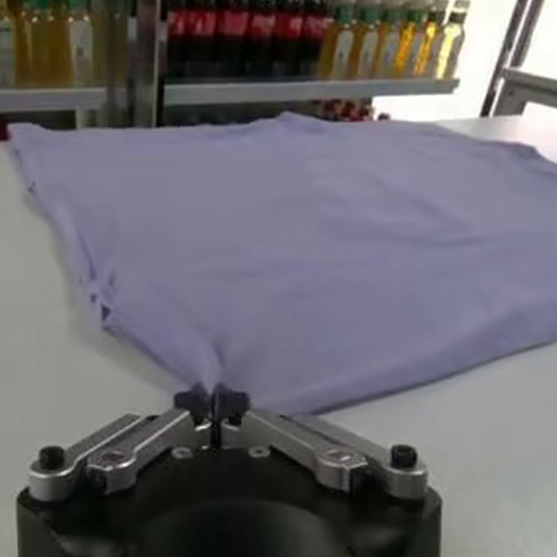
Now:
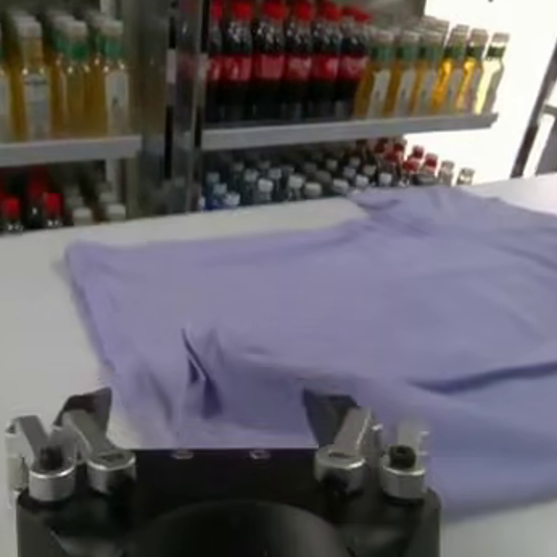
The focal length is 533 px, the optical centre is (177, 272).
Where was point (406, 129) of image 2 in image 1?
[369, 92]
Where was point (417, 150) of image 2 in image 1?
[383, 115]
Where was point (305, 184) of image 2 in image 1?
hidden
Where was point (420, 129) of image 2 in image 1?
[383, 92]
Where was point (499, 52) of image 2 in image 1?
[460, 18]
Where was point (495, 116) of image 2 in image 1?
[456, 82]
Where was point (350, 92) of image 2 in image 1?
[313, 52]
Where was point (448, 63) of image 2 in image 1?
[410, 27]
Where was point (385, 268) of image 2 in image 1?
[312, 176]
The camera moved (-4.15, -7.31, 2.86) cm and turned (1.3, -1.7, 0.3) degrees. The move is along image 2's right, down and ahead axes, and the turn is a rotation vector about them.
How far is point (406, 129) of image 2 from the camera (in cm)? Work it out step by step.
In image 1: (369, 92)
Lens distortion: small
Without the rotation = (369, 92) rotated by (-1.3, 1.7, -0.3) degrees = (385, 102)
Disparity in y = 102 − 129 = -27 px
Pixels from centre = 102 − 272 = -170 px
Depth = (focal length × move down − pixels from centre × move ahead) / disparity = (533 × (-7.31) − (-170) × 2.86) / (-27) = (-3896.23 − (-486.2)) / (-27) = -3410.03 / (-27) = 126.3 cm
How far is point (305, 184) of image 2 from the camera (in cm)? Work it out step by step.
In image 1: hidden, so can't triangulate
Estimated depth ≈ 126.5 cm
